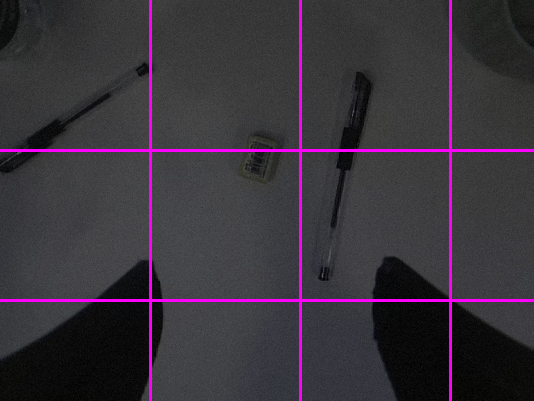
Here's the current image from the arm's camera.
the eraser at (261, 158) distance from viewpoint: 29.5 cm
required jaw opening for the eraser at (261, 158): 2.6 cm
